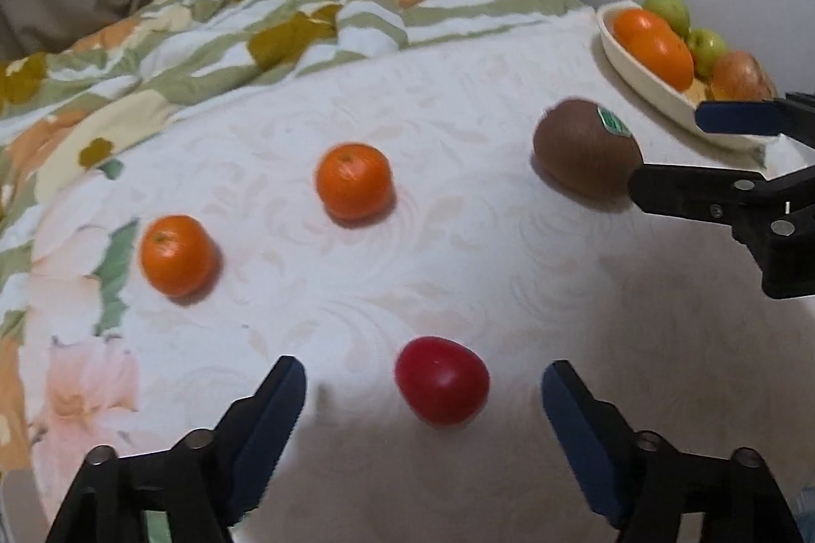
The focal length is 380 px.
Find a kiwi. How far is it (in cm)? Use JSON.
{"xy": [587, 152], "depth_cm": 17.1}
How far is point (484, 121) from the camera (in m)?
0.222
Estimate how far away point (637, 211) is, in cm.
19.6
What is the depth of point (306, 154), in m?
0.202
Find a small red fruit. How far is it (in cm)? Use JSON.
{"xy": [442, 389], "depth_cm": 12.4}
